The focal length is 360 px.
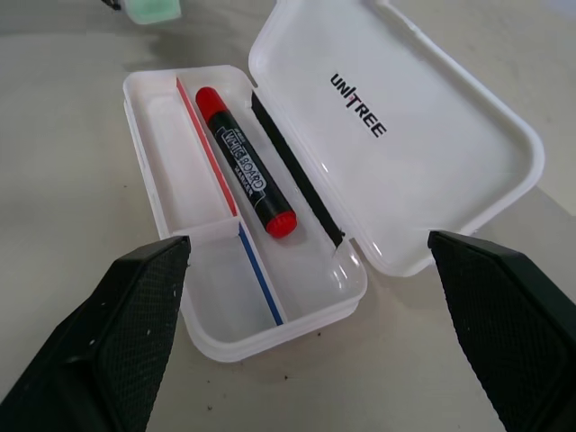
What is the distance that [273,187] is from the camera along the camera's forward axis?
19.5 cm

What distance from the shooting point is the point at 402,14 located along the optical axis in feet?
0.575

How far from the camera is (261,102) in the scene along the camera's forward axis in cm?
24.8

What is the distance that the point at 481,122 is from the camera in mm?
152

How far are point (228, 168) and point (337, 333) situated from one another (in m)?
0.118

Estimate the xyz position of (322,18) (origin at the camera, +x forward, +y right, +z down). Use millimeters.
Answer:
(218, 24, -122)

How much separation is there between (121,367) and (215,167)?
0.520 feet

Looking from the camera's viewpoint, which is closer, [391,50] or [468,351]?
[468,351]

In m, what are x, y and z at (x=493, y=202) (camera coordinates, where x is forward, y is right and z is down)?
(0.147, 0.087, -0.006)

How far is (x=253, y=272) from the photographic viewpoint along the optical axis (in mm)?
188

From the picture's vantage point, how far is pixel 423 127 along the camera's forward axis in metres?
0.170

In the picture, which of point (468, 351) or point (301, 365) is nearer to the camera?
point (468, 351)

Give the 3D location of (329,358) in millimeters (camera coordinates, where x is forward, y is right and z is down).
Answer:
(162, 21, 65)

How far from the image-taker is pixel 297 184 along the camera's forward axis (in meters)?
0.219

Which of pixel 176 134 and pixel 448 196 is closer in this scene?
pixel 448 196

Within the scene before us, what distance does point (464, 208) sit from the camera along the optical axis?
155 millimetres

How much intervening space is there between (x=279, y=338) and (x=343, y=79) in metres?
0.147

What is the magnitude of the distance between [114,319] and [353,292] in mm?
139

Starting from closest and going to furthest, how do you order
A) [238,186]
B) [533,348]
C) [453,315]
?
[533,348], [453,315], [238,186]

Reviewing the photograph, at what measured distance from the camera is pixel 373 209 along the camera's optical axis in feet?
0.619

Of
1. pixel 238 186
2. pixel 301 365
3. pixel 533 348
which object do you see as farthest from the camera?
pixel 238 186

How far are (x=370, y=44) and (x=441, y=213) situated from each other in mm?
101
